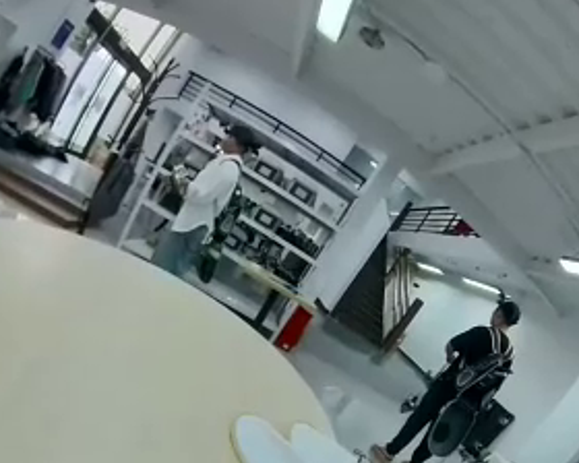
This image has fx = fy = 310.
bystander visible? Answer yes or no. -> Yes.
